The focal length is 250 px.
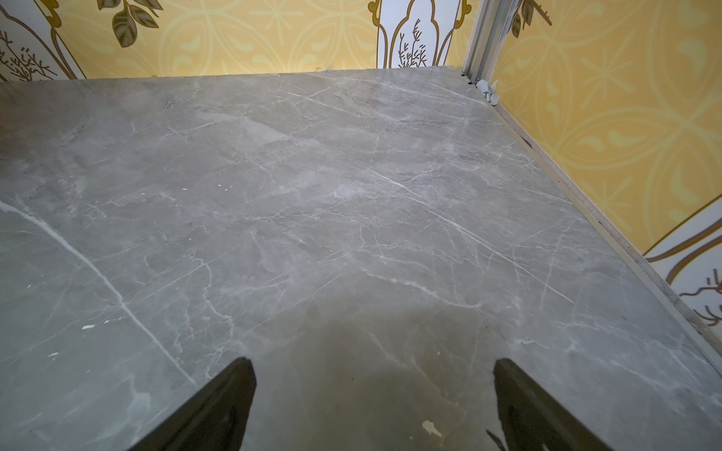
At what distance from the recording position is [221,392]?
78 millimetres

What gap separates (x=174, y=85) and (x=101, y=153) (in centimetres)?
14.0

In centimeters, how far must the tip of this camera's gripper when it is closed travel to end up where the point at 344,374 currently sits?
6.1

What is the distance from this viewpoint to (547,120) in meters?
0.352

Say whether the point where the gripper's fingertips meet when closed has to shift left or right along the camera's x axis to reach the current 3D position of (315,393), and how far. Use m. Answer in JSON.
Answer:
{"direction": "left", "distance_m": 0.029}

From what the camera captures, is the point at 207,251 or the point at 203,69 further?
the point at 203,69

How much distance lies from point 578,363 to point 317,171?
24.1cm

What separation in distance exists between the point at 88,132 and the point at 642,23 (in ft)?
1.849

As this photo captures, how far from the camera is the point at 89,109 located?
29.5 cm

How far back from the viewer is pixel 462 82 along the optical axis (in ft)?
1.280

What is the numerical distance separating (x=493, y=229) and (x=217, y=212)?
234mm

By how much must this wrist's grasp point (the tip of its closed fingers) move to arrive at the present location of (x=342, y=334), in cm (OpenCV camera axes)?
(-1.6, 1.3, 6.5)

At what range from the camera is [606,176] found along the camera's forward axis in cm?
28.6

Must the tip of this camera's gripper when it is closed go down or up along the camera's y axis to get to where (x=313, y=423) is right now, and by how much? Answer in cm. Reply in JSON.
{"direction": "down", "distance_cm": 4.6}

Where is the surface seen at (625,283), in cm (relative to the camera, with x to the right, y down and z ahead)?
(19.6, 4.0, 19.3)

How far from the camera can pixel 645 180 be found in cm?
25.2

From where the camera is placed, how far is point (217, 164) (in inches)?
9.84

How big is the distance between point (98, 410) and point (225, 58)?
1.370 feet

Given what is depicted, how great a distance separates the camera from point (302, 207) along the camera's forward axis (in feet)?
0.729

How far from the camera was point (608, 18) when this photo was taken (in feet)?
0.873

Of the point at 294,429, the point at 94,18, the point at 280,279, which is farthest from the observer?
the point at 94,18

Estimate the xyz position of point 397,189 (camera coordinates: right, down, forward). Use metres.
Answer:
(0.029, -0.032, 0.241)

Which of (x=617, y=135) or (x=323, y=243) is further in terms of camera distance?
(x=617, y=135)

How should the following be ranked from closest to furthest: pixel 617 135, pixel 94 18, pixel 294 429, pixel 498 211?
1. pixel 294 429
2. pixel 498 211
3. pixel 617 135
4. pixel 94 18

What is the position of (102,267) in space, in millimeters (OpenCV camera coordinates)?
(-187, 27, 179)

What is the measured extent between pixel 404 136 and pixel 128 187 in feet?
0.896

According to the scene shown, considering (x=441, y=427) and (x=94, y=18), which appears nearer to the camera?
(x=441, y=427)
